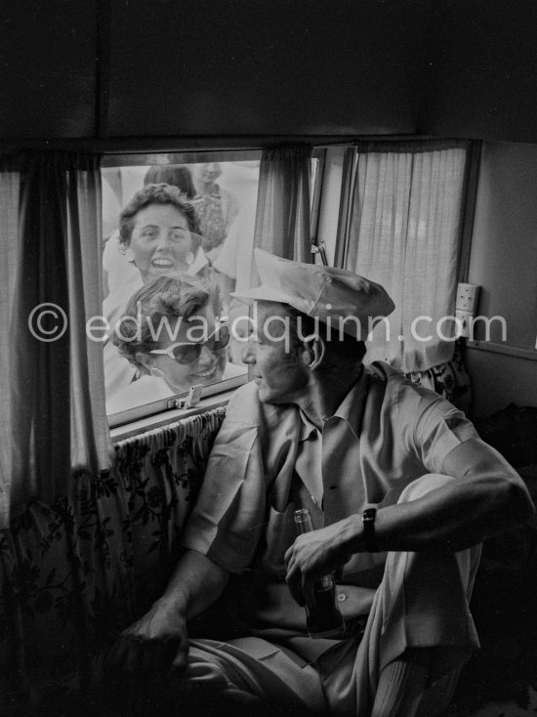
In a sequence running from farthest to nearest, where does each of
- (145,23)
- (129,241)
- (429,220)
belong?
1. (429,220)
2. (129,241)
3. (145,23)

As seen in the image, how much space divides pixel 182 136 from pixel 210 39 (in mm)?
200

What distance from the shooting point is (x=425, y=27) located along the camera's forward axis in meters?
2.32

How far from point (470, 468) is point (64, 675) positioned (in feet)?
2.93

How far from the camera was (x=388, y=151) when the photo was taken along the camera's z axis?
249cm

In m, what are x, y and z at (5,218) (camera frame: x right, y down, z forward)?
(-0.46, -0.24, 1.44)

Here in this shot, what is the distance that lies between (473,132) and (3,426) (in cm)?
174

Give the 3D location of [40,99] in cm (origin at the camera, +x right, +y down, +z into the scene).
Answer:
(-39, -44, 140)

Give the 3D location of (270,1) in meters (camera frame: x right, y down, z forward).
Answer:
(0.01, -0.77, 1.77)

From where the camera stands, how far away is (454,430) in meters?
1.61

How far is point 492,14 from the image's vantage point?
2.32 meters

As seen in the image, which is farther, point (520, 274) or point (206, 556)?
point (520, 274)

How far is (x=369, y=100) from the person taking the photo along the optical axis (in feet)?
7.47

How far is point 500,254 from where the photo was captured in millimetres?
2951

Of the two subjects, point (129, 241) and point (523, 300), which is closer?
point (129, 241)

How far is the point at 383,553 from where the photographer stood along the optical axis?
174 centimetres

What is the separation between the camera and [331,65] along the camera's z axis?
6.79 ft

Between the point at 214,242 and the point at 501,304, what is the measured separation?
4.30ft

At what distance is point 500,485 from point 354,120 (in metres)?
1.19

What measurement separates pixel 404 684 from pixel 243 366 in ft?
3.37

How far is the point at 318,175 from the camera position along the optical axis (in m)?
2.45

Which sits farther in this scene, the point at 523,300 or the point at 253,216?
the point at 523,300

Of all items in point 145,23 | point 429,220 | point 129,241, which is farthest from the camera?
point 429,220
